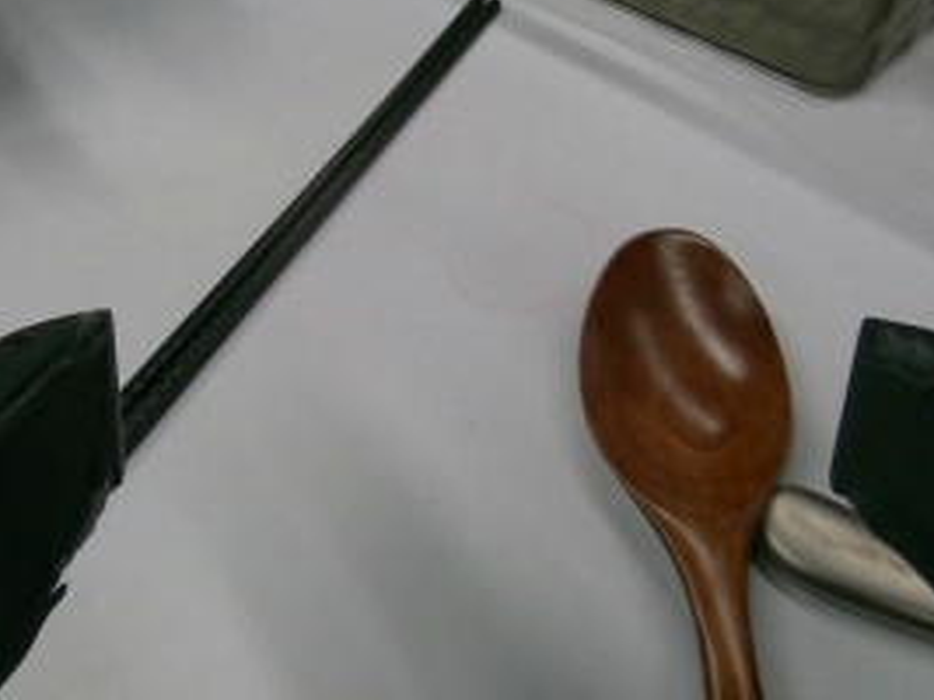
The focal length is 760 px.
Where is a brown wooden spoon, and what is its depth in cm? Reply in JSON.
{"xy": [683, 386], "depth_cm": 15.3}
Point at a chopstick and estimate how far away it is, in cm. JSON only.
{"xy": [159, 383], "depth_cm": 19.3}
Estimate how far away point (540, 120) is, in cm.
23.1
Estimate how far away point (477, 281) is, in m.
0.20
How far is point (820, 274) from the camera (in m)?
0.18
